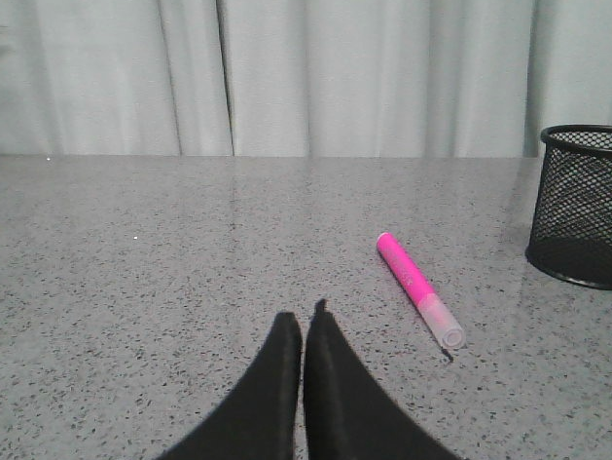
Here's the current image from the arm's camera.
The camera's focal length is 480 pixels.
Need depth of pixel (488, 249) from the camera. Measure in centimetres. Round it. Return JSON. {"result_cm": 39}
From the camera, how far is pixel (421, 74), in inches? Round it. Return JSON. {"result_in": 24}
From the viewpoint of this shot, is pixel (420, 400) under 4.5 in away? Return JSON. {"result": false}
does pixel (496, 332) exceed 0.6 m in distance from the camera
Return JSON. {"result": false}
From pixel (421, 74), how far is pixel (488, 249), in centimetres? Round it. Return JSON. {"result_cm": 31}
